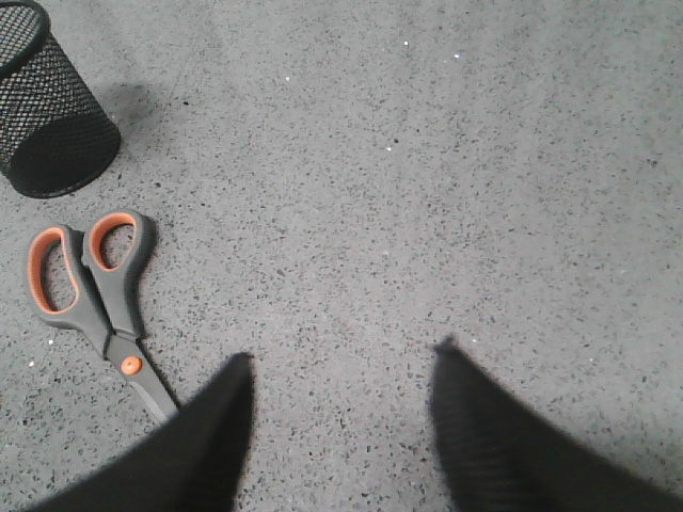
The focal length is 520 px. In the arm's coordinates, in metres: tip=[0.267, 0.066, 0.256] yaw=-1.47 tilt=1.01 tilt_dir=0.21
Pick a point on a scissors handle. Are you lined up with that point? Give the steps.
Scissors handle: pixel (117, 282)
Where the gripper would land if it went straight down: (405, 508)
Error right in the image ≈ -0.153 m
Error up in the image ≈ 0.125 m
Image right, in the arm's axes = (cos(yaw), sin(yaw)) = (cos(-1.47), sin(-1.47)) = (0.101, -0.995)
Image up, in the arm's axes = (-sin(yaw), cos(yaw)) = (0.995, 0.101)
Move = error right · image right + error up · image up = -0.153 · (0.101, -0.995) + 0.125 · (0.995, 0.101) = (0.109, 0.165) m
Goal = tip + move = (0.267, 0.066) + (0.109, 0.165) = (0.376, 0.231) m
Distance to move = √(0.109² + 0.165²) = 0.198 m
Lined up (within 0.02 m)? 0.198 ≥ 0.02, so no
